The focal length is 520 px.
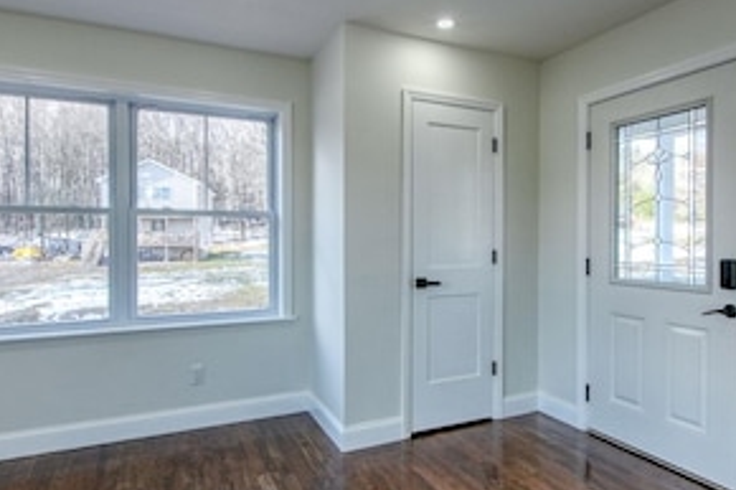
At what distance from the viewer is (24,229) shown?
3.27m

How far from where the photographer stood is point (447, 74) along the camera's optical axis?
11.1ft

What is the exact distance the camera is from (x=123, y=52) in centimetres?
331

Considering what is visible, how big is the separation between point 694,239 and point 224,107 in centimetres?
300

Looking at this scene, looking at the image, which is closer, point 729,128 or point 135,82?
point 729,128

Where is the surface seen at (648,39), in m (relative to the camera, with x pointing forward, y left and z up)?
(2.83, -1.60, 1.16)

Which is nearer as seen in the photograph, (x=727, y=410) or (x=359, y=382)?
(x=727, y=410)

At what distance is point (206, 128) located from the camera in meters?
3.66

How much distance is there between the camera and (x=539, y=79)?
143 inches

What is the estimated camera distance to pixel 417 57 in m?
3.28

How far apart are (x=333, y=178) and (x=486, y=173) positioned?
1043 millimetres

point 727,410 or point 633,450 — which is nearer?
point 727,410

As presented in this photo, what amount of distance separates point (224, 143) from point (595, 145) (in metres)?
2.48

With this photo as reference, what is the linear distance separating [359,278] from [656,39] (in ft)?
7.07

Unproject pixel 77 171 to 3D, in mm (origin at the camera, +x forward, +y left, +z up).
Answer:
(3361, 1772, 457)

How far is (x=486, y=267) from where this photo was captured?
137 inches

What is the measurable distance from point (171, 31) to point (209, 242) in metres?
1.35

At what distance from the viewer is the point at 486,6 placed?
283 cm

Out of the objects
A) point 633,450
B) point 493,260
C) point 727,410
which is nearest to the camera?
point 727,410

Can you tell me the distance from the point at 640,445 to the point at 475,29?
8.69 feet

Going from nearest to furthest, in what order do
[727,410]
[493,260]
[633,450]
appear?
[727,410], [633,450], [493,260]

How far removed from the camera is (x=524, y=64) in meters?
3.60

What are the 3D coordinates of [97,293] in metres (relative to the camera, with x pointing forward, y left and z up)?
(3.43, 1.69, -0.30)
